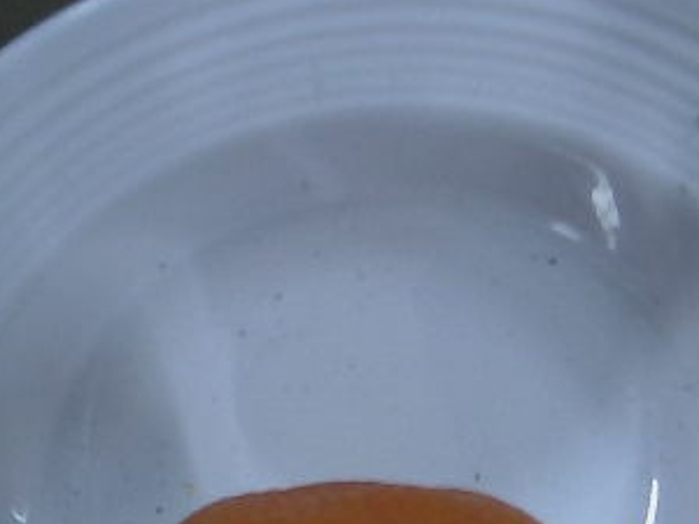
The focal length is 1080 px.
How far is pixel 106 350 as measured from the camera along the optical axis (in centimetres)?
19.1

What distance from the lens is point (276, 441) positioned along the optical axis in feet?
0.69

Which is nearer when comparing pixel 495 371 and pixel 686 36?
pixel 686 36

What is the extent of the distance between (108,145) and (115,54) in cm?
1.4

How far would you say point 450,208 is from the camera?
0.634ft

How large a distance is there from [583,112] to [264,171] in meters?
0.05

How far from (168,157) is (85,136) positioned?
0.045 feet

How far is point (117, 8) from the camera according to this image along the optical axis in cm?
16.1

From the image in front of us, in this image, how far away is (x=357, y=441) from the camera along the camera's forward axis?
0.698ft

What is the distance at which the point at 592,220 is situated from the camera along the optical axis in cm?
19.3

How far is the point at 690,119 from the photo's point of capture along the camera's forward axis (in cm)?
17.9

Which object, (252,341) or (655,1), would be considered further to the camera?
(252,341)

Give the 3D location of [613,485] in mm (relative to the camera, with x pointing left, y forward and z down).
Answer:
(-53, 220, 45)

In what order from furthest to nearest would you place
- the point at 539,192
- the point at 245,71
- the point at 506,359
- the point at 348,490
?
the point at 506,359
the point at 539,192
the point at 245,71
the point at 348,490

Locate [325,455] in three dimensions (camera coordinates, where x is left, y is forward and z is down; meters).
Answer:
(0.005, 0.213, 0.038)

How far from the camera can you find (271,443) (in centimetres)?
21.0

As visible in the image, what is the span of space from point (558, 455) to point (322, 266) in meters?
0.06

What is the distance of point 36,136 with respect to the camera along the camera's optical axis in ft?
0.54

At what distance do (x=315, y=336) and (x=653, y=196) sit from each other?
0.213ft

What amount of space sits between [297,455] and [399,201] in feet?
0.18

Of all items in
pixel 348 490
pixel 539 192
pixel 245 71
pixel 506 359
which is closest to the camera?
pixel 348 490

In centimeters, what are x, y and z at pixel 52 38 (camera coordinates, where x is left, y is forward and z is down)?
(4.5, 16.1, -3.4)

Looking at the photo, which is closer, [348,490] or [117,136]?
[348,490]
